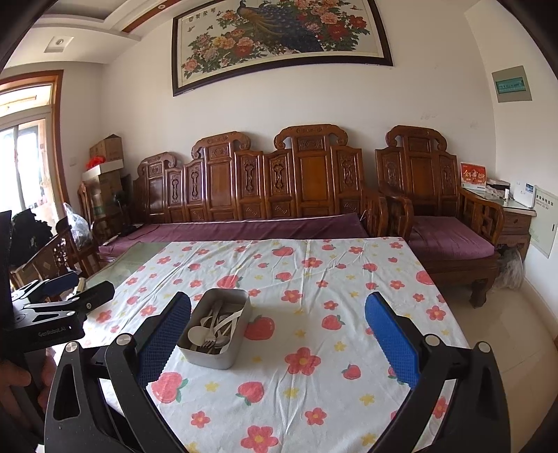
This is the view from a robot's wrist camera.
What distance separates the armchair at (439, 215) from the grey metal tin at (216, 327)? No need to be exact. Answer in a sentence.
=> Taking depth into account, the armchair at (439, 215) and the grey metal tin at (216, 327) are 159 cm apart.
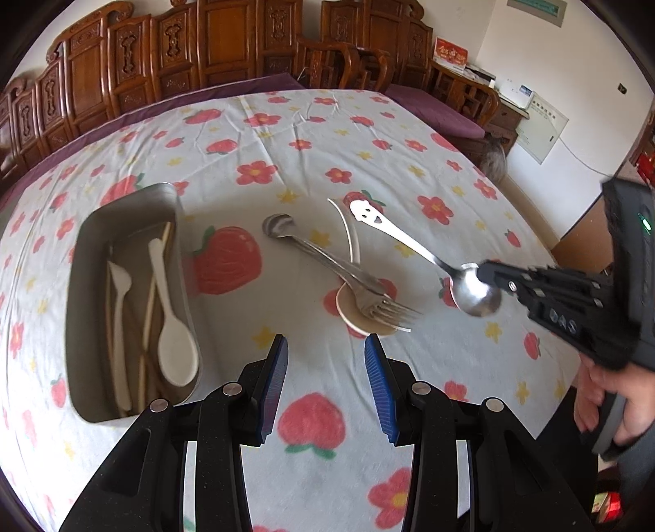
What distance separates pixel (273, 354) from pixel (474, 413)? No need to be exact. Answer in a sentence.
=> Taking depth into account, pixel (273, 354) and pixel (474, 413) are 8 cm apart.
